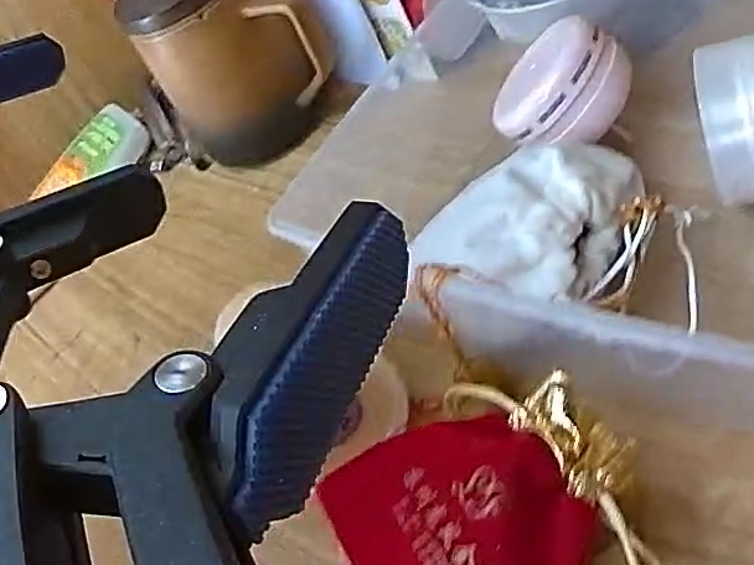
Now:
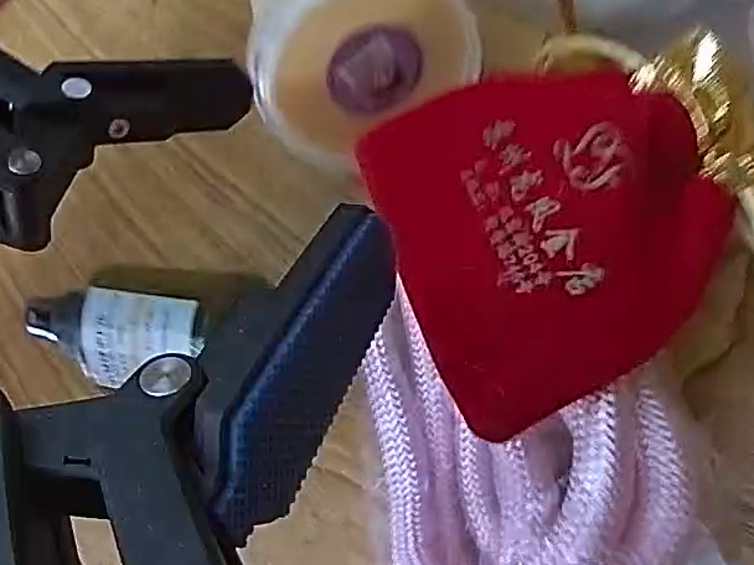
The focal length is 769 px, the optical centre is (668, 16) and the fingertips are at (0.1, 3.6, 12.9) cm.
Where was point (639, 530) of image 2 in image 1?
out of view
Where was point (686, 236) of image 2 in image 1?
[557, 542]
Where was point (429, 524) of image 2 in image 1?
out of view
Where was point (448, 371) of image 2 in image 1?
out of view
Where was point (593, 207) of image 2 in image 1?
[484, 529]
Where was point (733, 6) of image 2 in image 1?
[589, 341]
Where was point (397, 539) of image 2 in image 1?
out of view
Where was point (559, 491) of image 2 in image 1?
out of view
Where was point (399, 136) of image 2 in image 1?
[345, 481]
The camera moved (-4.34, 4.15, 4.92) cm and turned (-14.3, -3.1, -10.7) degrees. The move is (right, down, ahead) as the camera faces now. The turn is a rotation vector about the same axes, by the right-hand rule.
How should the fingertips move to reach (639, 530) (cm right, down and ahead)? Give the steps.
Match in image 1: out of view, so can't triangulate
Depth: about 11.7 cm
Right of the camera: about -0.5 cm
Down from the camera: about 9.4 cm
From the fingertips = (right, down, depth) - fingertips = (-0.5, 9.4, 11.7) - (0.1, 3.6, 12.9) = (-0.6, 5.8, -1.2) cm
Between the fingers? no
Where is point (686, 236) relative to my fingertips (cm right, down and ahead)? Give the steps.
Match in image 1: (557, 542)
Lens distortion: too large to triangulate
Depth: about 14.4 cm
Right of the camera = (x - centre x) * depth / focal length = (686 - 668) * 14.4 / 769 = 0.3 cm
Down from the camera = (y - centre y) * depth / focal length = (236 - 16) * 14.4 / 769 = 4.1 cm
From the fingertips = (right, down, depth) - fingertips = (0.3, 4.1, 14.4) - (0.1, 3.6, 12.9) = (0.2, 0.5, 1.5) cm
Between the fingers? maybe
